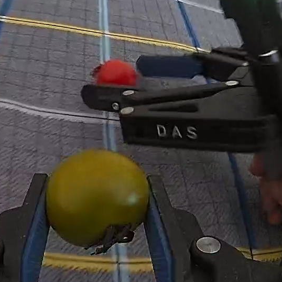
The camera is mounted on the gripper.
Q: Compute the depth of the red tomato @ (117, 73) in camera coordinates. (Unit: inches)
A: 9.8in
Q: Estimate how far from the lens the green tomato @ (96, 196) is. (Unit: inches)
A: 3.8in
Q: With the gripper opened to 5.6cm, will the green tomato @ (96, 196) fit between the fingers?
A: yes
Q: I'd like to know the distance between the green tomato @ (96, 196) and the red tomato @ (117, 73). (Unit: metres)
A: 0.162m
